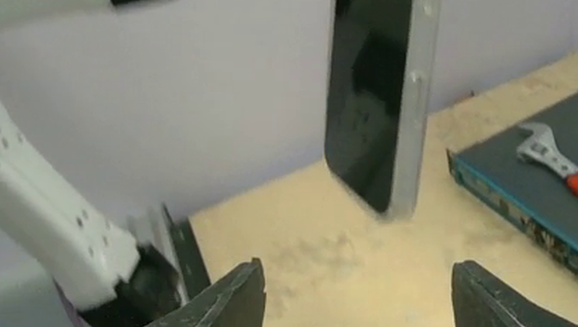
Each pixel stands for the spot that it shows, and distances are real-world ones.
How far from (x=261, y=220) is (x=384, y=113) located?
2.114 ft

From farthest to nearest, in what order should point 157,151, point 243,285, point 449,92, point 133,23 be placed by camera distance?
point 449,92
point 157,151
point 133,23
point 243,285

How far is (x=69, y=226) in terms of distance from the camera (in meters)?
0.552

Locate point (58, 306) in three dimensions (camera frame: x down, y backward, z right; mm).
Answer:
(178, -825, -286)

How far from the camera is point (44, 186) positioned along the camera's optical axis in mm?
542

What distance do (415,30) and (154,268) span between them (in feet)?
1.507

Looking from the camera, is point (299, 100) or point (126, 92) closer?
point (126, 92)

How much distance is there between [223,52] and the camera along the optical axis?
83.9 centimetres

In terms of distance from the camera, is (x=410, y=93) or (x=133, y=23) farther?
(x=133, y=23)

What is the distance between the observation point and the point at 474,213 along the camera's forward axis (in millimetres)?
755

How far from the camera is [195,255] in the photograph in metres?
0.845

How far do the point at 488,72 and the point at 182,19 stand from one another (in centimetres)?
51.2

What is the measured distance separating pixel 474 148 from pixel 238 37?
35.0cm

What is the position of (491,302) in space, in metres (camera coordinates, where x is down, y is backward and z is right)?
(0.024, -0.102, 0.034)

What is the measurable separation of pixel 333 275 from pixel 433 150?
26.4cm

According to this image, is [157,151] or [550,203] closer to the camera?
[550,203]

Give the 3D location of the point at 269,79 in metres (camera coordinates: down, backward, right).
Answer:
(-0.120, -0.877, -0.025)

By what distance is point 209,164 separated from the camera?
913 millimetres

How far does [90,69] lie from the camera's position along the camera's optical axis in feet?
2.622

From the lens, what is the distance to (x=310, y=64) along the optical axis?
883mm

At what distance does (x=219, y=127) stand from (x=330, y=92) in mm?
619

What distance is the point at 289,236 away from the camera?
82.2 centimetres

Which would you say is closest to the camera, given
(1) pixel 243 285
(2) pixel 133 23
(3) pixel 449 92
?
(1) pixel 243 285
